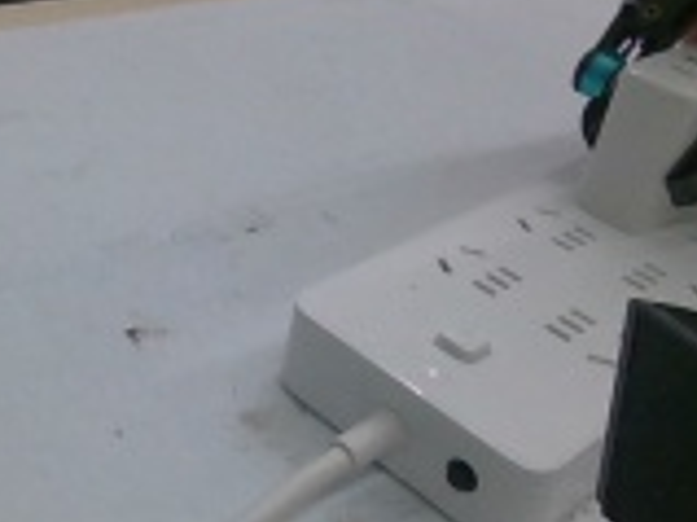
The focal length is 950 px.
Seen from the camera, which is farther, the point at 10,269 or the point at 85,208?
the point at 85,208

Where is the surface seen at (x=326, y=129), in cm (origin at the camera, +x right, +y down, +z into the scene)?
(-1.2, -5.7, 43.0)

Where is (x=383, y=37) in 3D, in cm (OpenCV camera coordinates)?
(1.6, -11.8, 53.2)

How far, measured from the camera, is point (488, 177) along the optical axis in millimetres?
416

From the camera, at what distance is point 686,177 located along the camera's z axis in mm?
323

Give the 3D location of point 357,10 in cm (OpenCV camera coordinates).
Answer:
(0.2, -14.0, 56.1)

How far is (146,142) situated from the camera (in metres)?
0.396

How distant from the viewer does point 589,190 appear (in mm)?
338

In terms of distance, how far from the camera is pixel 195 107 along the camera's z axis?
431 millimetres

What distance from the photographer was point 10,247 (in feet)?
1.049

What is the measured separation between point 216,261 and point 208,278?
0.012 meters

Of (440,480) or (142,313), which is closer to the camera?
(440,480)

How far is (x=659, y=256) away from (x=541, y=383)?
8.7 centimetres

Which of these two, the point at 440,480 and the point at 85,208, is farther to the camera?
the point at 85,208

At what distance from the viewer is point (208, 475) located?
0.249 m

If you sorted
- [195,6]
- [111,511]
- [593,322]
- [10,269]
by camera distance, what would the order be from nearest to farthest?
[111,511] → [593,322] → [10,269] → [195,6]

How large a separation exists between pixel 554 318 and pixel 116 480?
5.23 inches

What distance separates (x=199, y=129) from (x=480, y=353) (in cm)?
19.9

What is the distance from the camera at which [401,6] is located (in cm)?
57.5

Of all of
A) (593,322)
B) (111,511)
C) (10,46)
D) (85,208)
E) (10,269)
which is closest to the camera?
(111,511)

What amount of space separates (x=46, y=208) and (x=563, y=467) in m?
0.207

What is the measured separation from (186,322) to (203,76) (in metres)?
0.191

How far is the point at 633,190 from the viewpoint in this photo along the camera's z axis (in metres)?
0.328
